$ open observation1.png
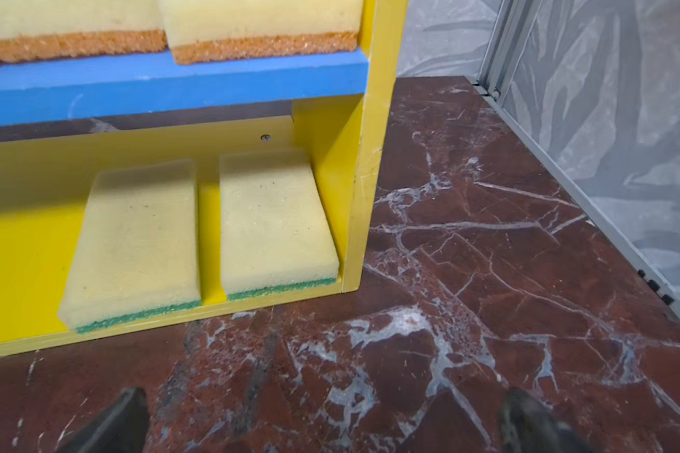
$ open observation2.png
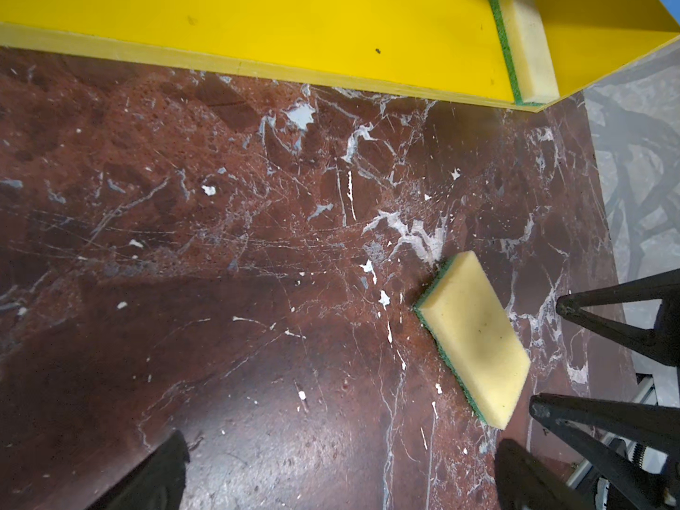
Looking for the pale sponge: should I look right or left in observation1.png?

left

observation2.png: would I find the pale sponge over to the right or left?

right

